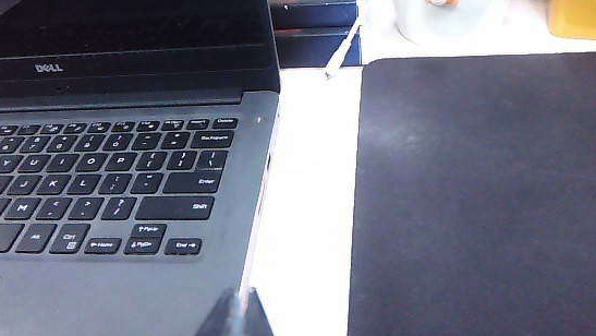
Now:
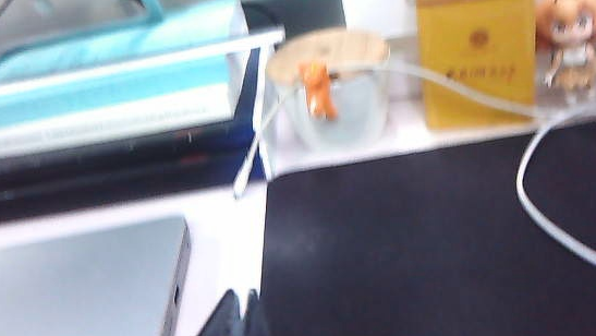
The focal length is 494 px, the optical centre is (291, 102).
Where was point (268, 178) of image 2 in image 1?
[364, 61]
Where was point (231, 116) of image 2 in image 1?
out of view
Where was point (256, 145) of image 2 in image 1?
[358, 23]
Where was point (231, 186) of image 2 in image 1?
[324, 63]
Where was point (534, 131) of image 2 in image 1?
out of view
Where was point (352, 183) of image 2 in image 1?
[460, 79]
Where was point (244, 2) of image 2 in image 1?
out of view
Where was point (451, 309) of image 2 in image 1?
[577, 223]
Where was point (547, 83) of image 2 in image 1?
out of view
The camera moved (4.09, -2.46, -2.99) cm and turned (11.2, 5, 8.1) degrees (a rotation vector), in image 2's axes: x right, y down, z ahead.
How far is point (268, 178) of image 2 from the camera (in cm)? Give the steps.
In image 1: (364, 61)
Lens distortion: small
With the camera's turn undone = (364, 61) rotated by (-11.2, -5, -8.1) degrees = (321, 151)
Disparity in x = 321 − 268 = 53 px
Pixels from centre = 321 − 291 = 30 px
Depth = (focal length × move right − pixels from centre × move ahead) ÷ disparity = (494 × 4.09 − 30 × (-2.99)) ÷ 53 = (2020.46 − (-89.7)) ÷ 53 = 2110.16 ÷ 53 = 39.8 cm
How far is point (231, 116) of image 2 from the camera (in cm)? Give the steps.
In image 1: out of view, so can't triangulate
Estimated depth ≈ 41.7 cm
